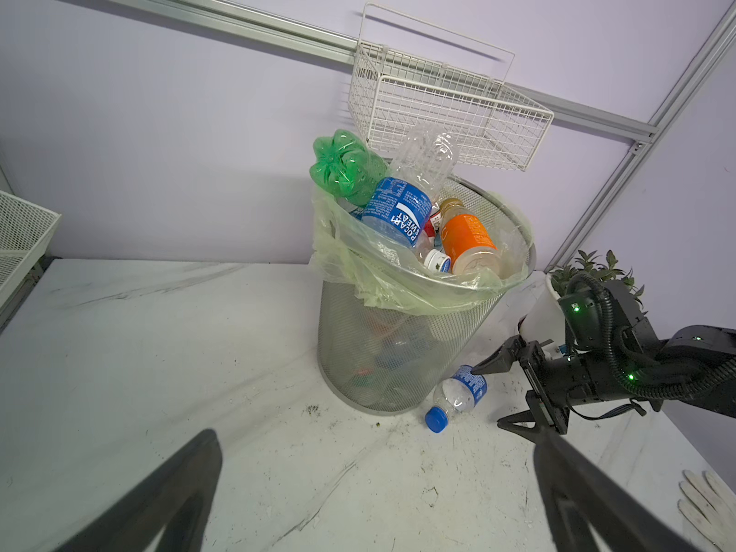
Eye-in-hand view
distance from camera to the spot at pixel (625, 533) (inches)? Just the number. 2.4
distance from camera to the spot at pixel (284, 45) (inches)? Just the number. 17.1
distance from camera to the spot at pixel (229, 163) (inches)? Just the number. 21.4
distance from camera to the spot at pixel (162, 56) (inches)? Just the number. 17.1
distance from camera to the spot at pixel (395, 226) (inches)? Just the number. 12.1
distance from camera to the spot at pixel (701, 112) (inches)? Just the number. 23.9
